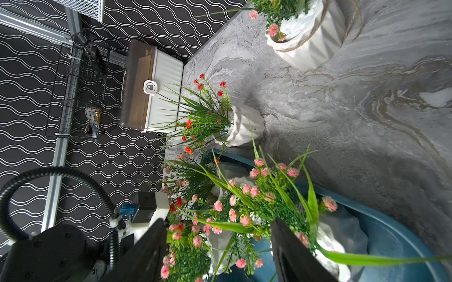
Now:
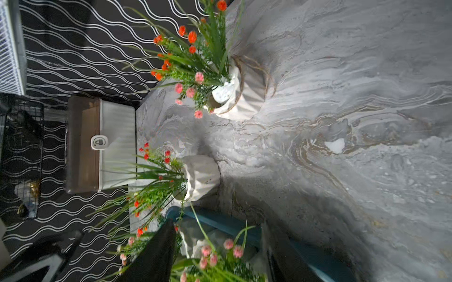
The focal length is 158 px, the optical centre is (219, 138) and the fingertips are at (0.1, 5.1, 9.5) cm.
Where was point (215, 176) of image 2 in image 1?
[259, 128]
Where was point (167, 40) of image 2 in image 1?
out of view
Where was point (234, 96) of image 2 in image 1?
[312, 25]
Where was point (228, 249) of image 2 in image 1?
[281, 169]
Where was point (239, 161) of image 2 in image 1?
[290, 115]
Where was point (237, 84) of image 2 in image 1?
[320, 10]
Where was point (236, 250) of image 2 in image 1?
[291, 170]
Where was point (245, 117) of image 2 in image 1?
[312, 62]
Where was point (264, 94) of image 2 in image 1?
[343, 37]
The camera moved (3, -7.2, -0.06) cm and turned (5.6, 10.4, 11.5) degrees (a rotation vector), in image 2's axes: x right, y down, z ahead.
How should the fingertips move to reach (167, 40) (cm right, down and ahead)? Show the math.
Match in image 1: out of view, so can't triangulate
Depth ≈ 19.4 cm
Right of the camera ≈ -6.4 cm
Down from the camera ≈ -11.2 cm
From the fingertips = (right, down, depth) − fingertips = (-6.4, -11.2, 19.4) − (0.1, 5.1, 9.5) = (-6.5, -16.3, 9.9) cm
Between the fingers? no
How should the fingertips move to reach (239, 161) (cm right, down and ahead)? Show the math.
Match in image 1: (290, 115)
Lens distortion: small, but non-square pixels can throw off triangulation
Depth ≈ 31.0 cm
Right of the camera ≈ 3.9 cm
Down from the camera ≈ 4.3 cm
From the fingertips = (right, down, depth) − fingertips = (3.9, 4.3, 31.0) − (0.1, 5.1, 9.5) = (3.8, -0.8, 21.5) cm
Between the fingers? no
